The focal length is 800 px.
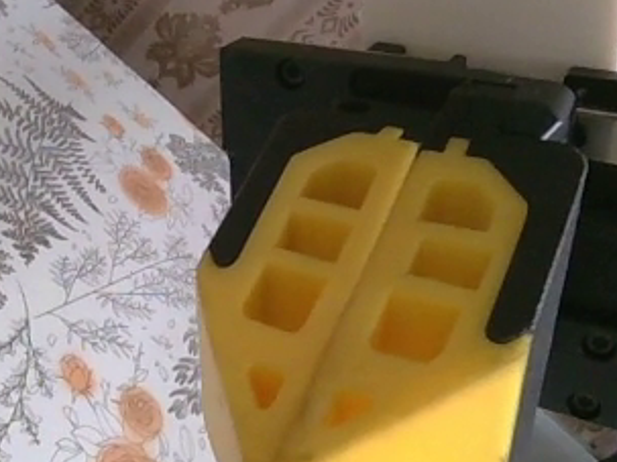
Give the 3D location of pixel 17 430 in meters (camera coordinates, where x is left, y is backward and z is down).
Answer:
(0.123, -0.326, 0.085)

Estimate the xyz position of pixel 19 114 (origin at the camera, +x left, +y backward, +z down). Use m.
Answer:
(0.175, -0.466, -0.070)

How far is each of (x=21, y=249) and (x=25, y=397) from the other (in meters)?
0.088

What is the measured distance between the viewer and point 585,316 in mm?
159

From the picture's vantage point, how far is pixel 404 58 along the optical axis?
0.157 m

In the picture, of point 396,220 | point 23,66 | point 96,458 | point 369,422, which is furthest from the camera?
point 23,66

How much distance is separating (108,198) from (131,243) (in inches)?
1.36

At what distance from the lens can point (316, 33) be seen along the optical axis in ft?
2.178

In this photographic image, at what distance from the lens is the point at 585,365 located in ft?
0.527

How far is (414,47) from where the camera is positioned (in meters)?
0.162

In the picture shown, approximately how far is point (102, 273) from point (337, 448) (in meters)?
0.354

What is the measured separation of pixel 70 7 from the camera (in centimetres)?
65.9

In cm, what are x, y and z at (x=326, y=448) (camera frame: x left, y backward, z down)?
(-0.2, -10.0, 2.7)

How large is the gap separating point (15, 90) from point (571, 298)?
406 mm

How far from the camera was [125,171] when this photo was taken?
0.518 meters

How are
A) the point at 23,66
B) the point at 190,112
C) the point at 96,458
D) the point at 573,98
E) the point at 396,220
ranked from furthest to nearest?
the point at 190,112, the point at 23,66, the point at 96,458, the point at 573,98, the point at 396,220

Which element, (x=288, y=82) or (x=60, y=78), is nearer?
(x=288, y=82)

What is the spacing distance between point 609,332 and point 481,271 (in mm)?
53

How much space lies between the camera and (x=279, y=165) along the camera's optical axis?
0.134m

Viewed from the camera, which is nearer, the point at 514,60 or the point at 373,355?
the point at 373,355

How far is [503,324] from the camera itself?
10.9 cm

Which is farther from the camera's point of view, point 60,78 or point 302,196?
point 60,78
